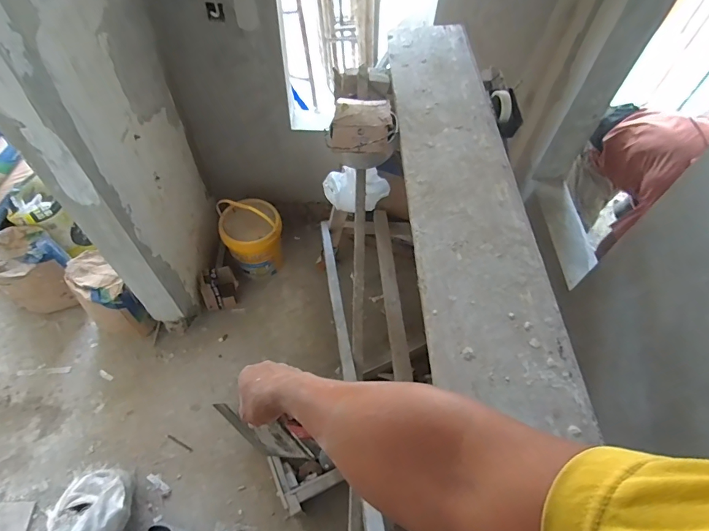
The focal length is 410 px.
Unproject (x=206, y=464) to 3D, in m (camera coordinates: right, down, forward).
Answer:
(-0.697, 0.938, 1.883)

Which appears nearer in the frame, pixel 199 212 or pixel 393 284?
pixel 393 284

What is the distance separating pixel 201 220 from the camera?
7.332 ft

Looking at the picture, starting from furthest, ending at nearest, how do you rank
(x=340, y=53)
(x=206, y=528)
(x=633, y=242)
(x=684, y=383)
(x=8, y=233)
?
(x=340, y=53), (x=8, y=233), (x=206, y=528), (x=633, y=242), (x=684, y=383)

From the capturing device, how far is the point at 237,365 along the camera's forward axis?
2115 millimetres

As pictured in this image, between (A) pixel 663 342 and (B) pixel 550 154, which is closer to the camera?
(A) pixel 663 342

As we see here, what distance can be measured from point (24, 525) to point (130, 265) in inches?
48.91

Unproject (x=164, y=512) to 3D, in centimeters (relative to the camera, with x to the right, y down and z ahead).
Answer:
(-82.6, 107.5, 173.5)

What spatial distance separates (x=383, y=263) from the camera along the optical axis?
1955 millimetres

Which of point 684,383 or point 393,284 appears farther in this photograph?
point 393,284

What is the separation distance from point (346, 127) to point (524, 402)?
0.812 meters

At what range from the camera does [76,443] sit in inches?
74.71

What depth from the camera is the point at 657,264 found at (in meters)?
1.103

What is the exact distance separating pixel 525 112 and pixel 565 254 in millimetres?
716

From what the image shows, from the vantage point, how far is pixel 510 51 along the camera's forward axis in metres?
1.735

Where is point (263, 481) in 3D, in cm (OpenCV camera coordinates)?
(-42.5, 100.7, 187.0)

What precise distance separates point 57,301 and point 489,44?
7.864ft

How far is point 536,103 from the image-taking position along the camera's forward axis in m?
1.870

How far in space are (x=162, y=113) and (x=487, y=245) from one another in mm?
1539

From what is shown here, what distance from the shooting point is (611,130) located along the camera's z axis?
1.845 meters

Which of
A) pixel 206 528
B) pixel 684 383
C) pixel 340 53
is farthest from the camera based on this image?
pixel 340 53

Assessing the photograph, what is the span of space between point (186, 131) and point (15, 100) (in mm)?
1015

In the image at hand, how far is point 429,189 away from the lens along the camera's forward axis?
1.011m
